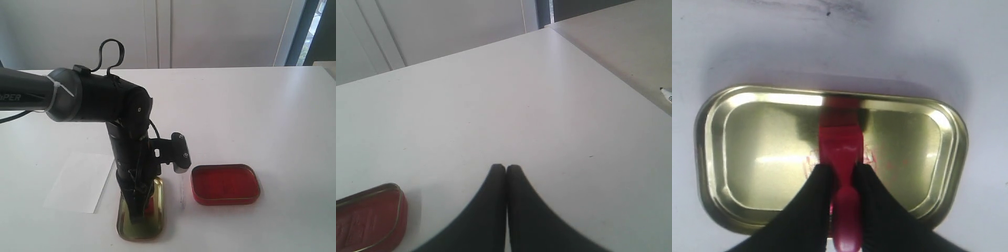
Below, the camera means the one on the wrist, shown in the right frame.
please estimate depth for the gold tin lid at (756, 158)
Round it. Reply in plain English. The image puts the gold tin lid at (756, 158) at a depth of 5 in.
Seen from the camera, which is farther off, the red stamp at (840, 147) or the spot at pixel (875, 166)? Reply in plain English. Of the red stamp at (840, 147) and the spot at pixel (875, 166), the more distant from the viewpoint is the spot at pixel (875, 166).
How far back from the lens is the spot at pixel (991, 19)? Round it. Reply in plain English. The camera sees the spot at pixel (991, 19) at a depth of 5 in.
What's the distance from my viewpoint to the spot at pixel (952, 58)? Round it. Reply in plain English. The spot at pixel (952, 58) appears at a camera distance of 5 in.
